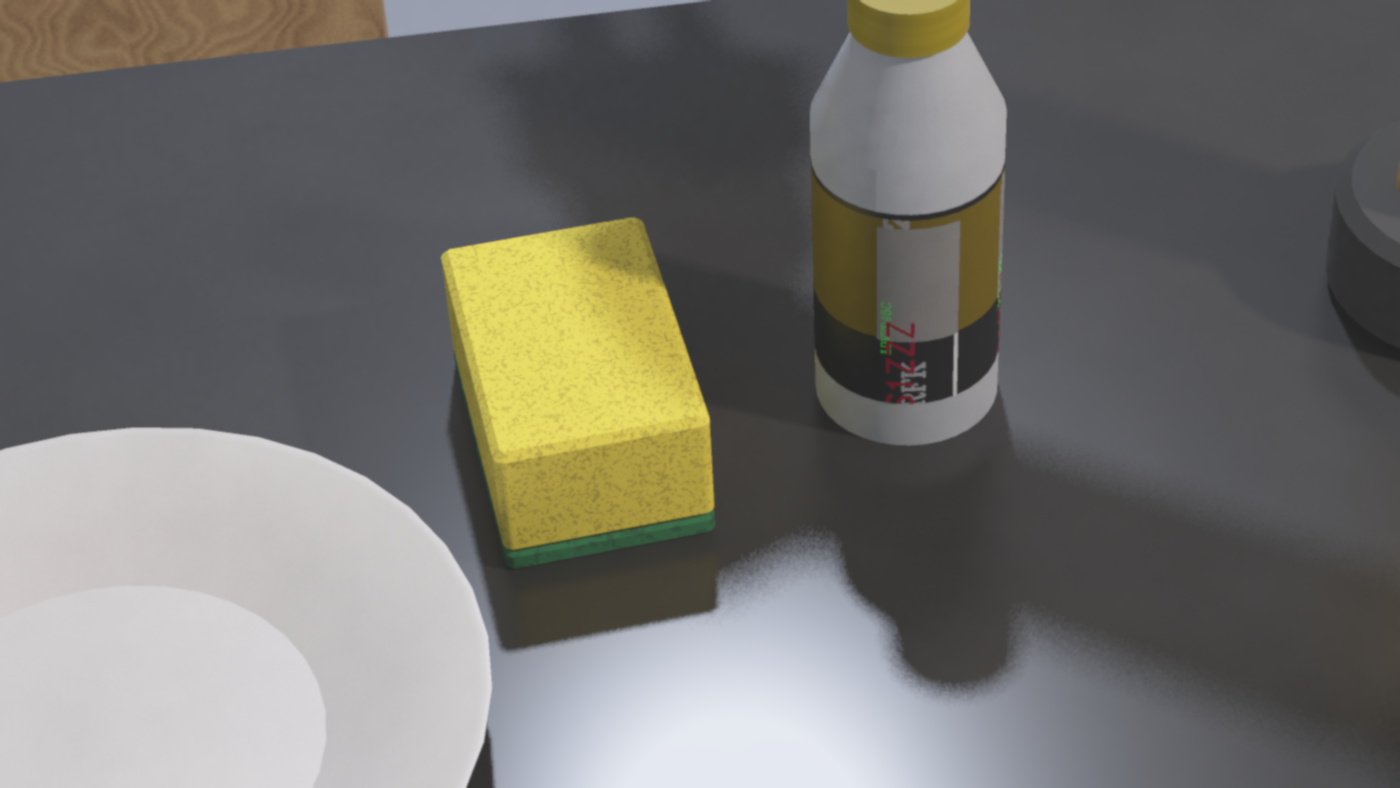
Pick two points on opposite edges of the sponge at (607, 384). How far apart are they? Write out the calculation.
Physical size ≈ 5.9 cm
Endpoints: (468, 411), (692, 369)
Size in the image = √((692 − 468)² + (411 − 369)²) = 228 px
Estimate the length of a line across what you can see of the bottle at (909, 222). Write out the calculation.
Physical size ≈ 4.8 cm
Endpoints: (812, 222), (1002, 222)
Size in the image = 1002 − 812 = 190 px
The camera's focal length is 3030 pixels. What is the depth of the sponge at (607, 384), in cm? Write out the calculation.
Depth = focal length × physical size / size in the image = 3030 × 5.9 / 228 = 78.4 cm
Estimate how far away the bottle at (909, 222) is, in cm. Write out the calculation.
Depth = focal length × physical size / size in the image = 3030 × 4.8 / 190 = 76.5 cm
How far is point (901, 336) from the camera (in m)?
0.783
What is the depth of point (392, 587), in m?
0.758
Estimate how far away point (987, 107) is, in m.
0.752
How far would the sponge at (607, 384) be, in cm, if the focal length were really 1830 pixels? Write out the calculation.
Depth = focal length × physical size / size in the image = 1830 × 5.9 / 228 = 47.4 cm
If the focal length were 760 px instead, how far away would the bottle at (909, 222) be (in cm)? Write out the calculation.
Depth = focal length × physical size / size in the image = 760 × 4.8 / 190 = 19.2 cm
